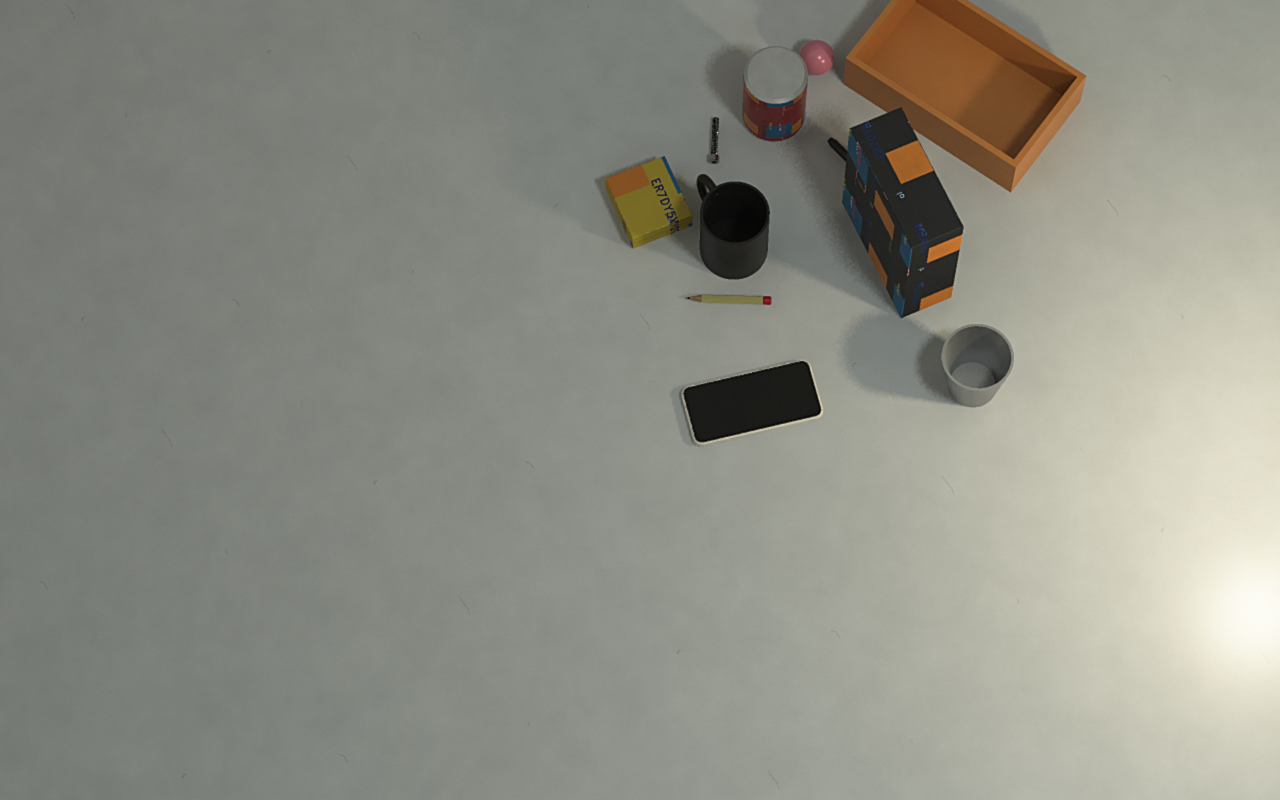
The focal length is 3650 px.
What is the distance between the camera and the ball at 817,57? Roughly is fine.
428cm.
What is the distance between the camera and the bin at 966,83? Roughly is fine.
431cm.
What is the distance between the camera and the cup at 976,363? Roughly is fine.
418cm.
